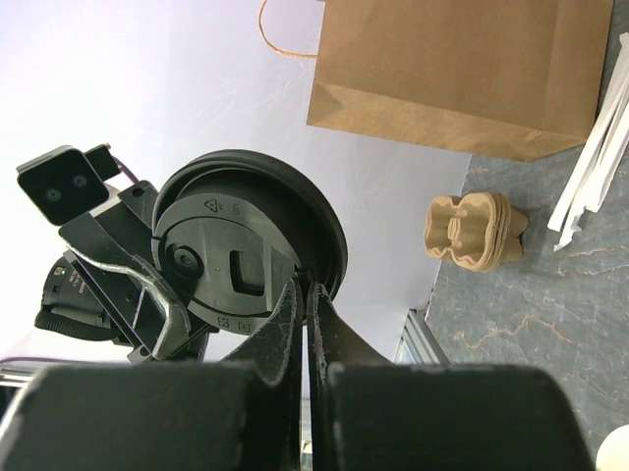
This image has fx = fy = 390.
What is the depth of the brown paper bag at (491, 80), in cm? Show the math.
Actual size ≈ 31.1 cm
Edges: (314, 80), (600, 80)
Apparent size = 600 - 314 = 286 px
Distance = focal length × actual size / apparent size = 390 × 31.1 / 286 = 42.4 cm
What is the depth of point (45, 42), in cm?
67.6
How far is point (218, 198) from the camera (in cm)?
13.9
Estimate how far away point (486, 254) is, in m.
0.487
